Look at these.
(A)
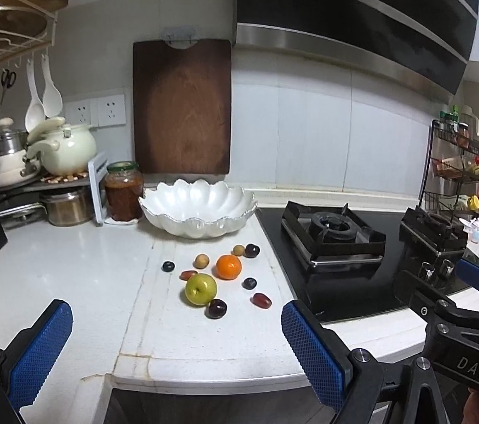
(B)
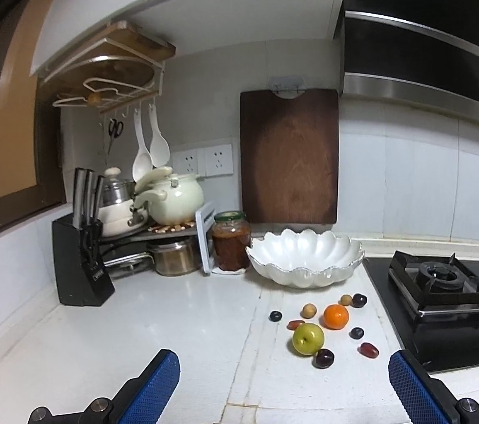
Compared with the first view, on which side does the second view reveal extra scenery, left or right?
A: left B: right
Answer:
A
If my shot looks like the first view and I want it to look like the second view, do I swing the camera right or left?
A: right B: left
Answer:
B
